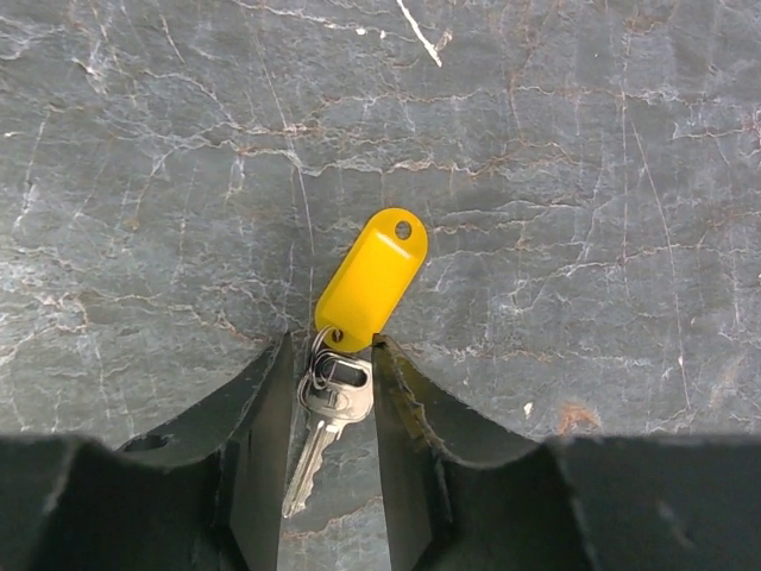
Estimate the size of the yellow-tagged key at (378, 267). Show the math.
Real size ≈ 4.9 cm
Edge pixels: (330, 346), (412, 213)
Size in the image = √((412 - 330)² + (346 - 213)²) = 156 px
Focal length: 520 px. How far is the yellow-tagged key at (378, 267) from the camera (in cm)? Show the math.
Depth = focal length × real size / size in the image = 520 × 4.9 / 156 = 16.3 cm
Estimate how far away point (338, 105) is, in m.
0.156
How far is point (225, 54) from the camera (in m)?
0.145
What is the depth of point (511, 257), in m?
0.177
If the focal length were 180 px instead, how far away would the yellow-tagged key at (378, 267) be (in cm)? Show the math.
Depth = focal length × real size / size in the image = 180 × 4.9 / 156 = 5.7 cm
